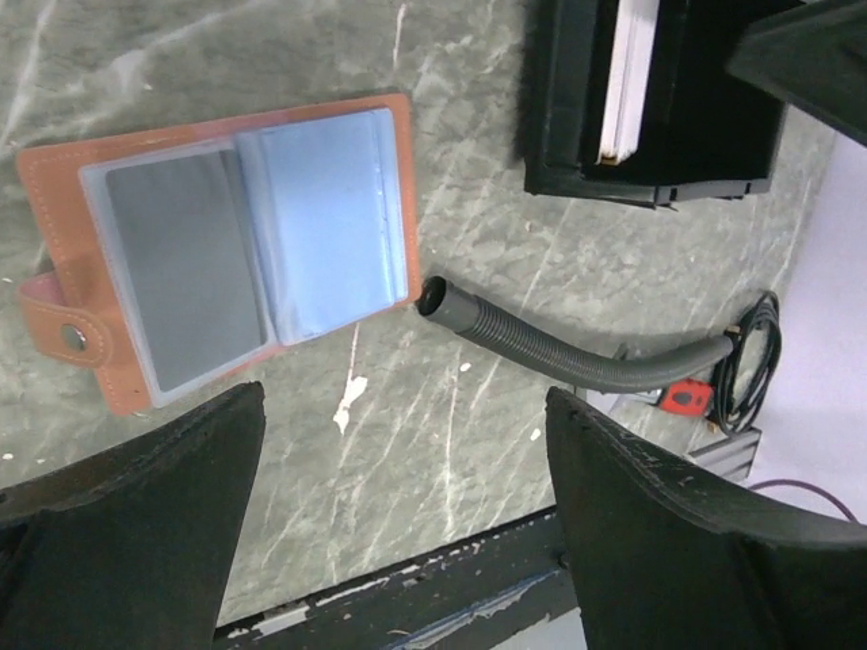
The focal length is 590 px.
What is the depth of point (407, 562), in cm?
38.9
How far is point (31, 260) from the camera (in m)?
0.20
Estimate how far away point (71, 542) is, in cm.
7.0
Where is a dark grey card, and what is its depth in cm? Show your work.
Location: (178, 209)
Edges: (166, 160), (219, 366)
Span in the image = √((219 − 166)² + (366 − 160)²) = 213 px
True span ≈ 8.4 cm
Distance = focal length × true span ÷ span in the image = 590 × 8.4 ÷ 213 = 23.3 cm
